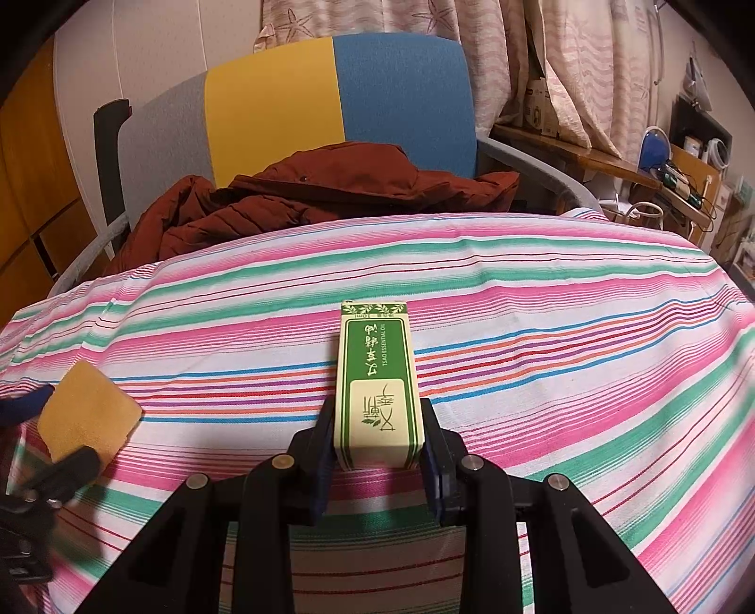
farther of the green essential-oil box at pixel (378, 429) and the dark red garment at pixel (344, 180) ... the dark red garment
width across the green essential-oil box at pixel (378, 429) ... 1 inch
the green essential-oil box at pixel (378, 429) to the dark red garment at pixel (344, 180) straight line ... 13 inches
